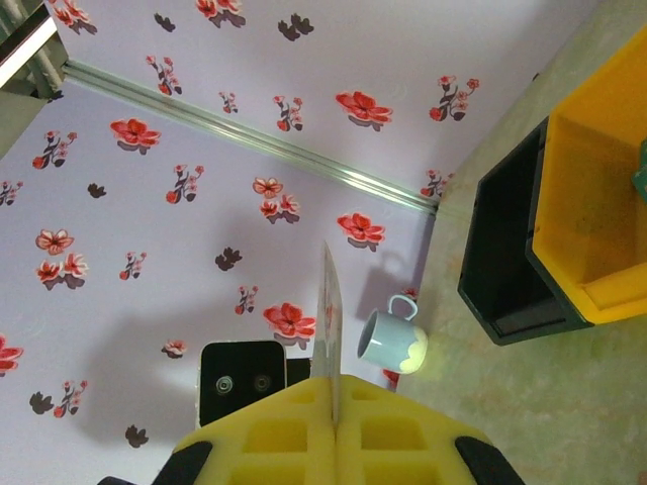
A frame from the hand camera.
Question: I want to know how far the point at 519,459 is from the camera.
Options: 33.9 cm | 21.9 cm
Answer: 33.9 cm

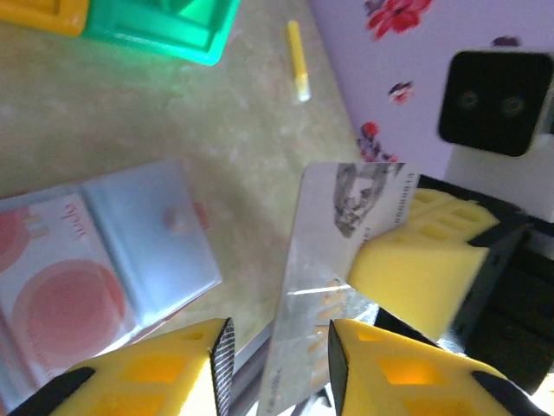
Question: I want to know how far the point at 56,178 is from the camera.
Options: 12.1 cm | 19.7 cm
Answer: 19.7 cm

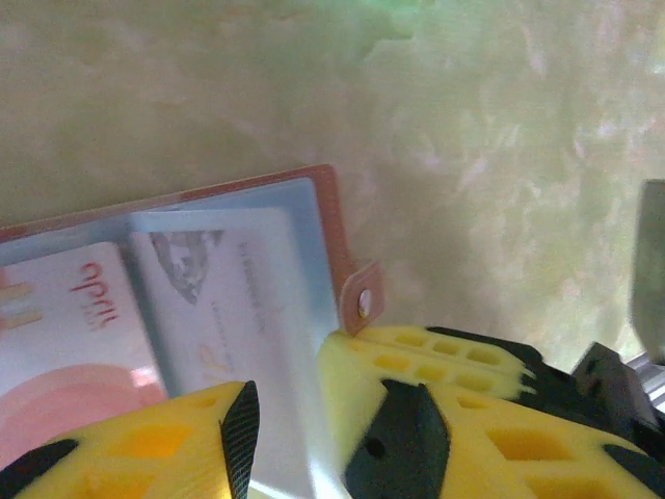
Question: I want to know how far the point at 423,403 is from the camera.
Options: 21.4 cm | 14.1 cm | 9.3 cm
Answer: 9.3 cm

